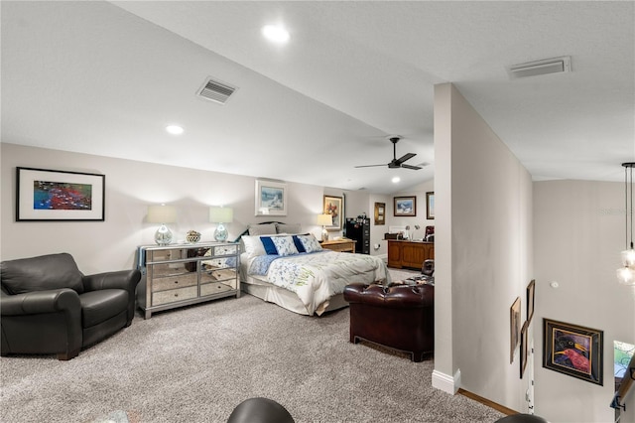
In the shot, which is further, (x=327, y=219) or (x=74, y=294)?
(x=327, y=219)

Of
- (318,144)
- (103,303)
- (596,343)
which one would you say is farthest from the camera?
(596,343)

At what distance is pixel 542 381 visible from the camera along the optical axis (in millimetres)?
6383

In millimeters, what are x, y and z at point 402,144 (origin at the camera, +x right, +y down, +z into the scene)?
(1511, -1193, 4973)

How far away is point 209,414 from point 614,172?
6.76 metres

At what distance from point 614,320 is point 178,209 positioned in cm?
862

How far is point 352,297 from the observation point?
3.03 meters

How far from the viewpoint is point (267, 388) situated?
2207 millimetres

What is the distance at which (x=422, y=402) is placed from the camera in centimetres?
205

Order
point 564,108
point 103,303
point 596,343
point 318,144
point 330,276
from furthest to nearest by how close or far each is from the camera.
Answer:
1. point 596,343
2. point 318,144
3. point 330,276
4. point 103,303
5. point 564,108

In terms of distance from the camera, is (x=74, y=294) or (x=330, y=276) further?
(x=330, y=276)

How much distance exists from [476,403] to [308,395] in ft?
4.07

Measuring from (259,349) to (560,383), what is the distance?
723 centimetres

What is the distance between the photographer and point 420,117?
10.2 feet

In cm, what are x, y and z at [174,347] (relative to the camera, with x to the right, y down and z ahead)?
(-149, 141, 291)

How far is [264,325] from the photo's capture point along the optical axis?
3527 mm

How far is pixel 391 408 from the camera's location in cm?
198

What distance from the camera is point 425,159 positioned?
19.7 feet

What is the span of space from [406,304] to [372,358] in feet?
2.05

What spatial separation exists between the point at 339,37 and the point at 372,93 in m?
0.84

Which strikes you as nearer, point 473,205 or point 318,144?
point 473,205

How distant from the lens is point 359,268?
4.39 m

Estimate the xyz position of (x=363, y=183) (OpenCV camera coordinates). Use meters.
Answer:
(1.24, -0.76, 7.52)
